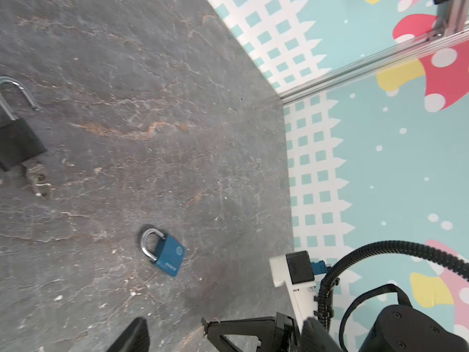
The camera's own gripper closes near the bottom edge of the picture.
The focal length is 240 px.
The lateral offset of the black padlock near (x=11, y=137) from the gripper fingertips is 15.6 centimeters to the left.
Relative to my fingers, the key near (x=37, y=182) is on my left.
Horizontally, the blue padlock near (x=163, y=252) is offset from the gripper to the left.
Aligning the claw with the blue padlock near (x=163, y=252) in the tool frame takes 6.6 centimeters to the left and 9.3 centimeters down.
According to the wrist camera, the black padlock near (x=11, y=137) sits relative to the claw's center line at 4.4 centimeters up.
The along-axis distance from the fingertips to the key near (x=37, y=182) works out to 12.0 centimeters.
